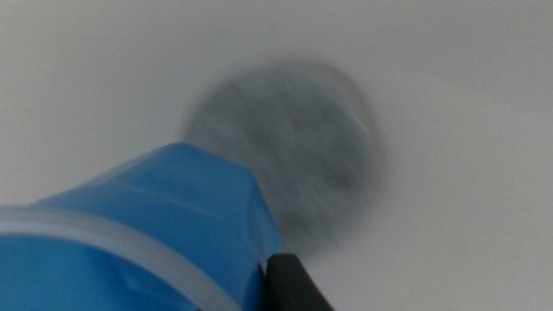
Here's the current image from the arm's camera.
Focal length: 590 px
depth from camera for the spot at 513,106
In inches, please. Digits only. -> 10.7
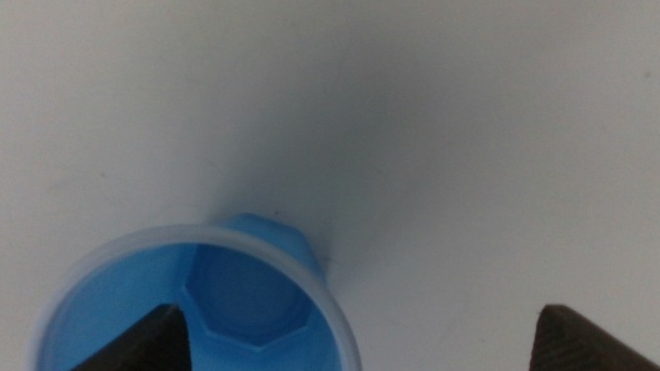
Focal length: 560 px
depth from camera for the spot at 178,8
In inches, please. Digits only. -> 7.3
